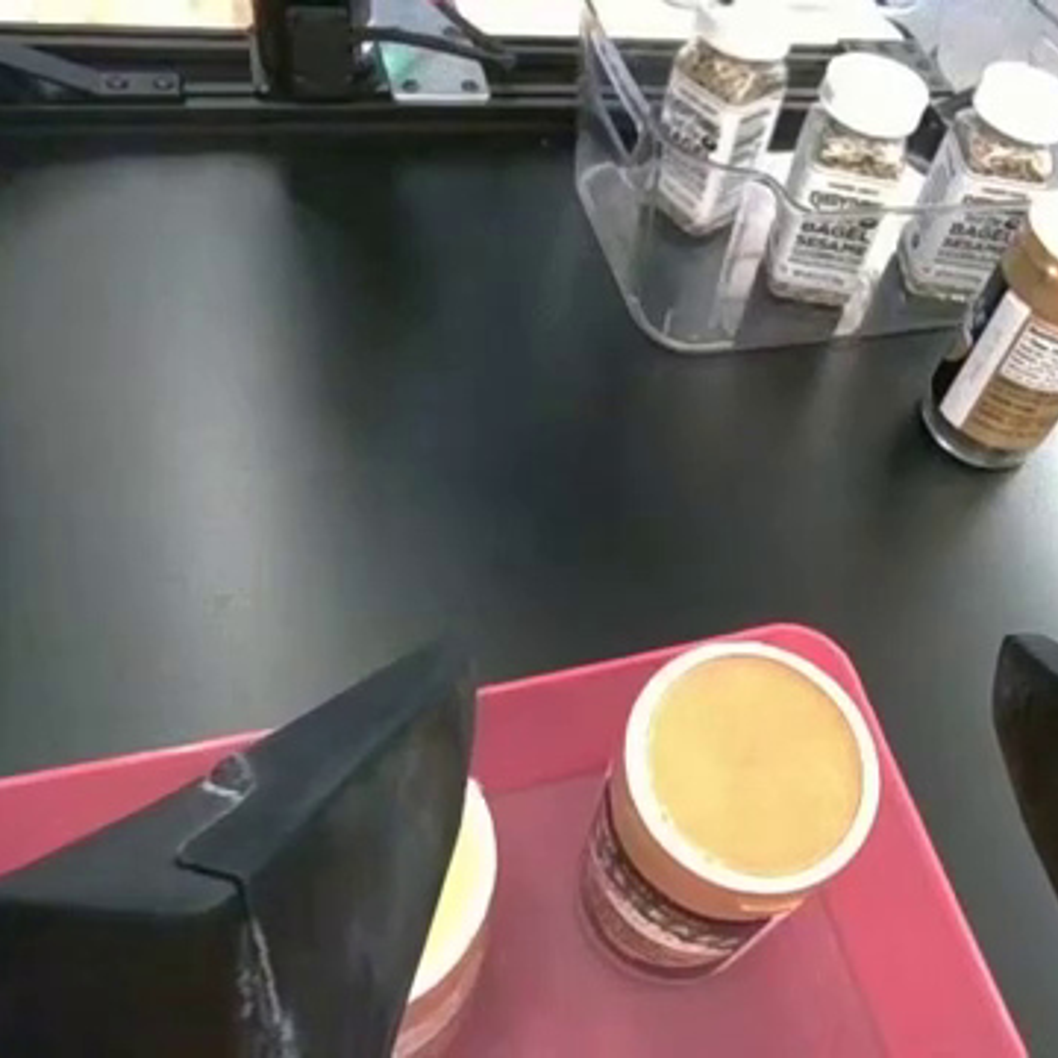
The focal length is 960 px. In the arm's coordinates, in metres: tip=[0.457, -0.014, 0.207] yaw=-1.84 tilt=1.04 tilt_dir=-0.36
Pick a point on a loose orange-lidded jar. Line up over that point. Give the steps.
Loose orange-lidded jar: pixel (1044, 324)
Spot straight below the gripper: (589, 1038)
Offset right in the picture: about 0.155 m
Offset up in the picture: about 0.239 m
Picture right, in the arm's axes = (cos(yaw), sin(yaw)) = (cos(-1.84), sin(-1.84)) = (-0.266, -0.964)
Picture up, in the arm's axes = (-sin(yaw), cos(yaw)) = (0.964, -0.266)
Move = offset right * picture right + offset up * picture up = 0.155 * (-0.266, -0.964) + 0.239 * (0.964, -0.266) = (0.189, -0.213) m
New position = tip + move = (0.457, -0.014) + (0.189, -0.213) = (0.646, -0.227) m
Distance to move = sqrt(0.189^2 + (-0.213)^2) = 0.285 m
Lined up already (within 0.02 m)? 0.285 >= 0.02, so no
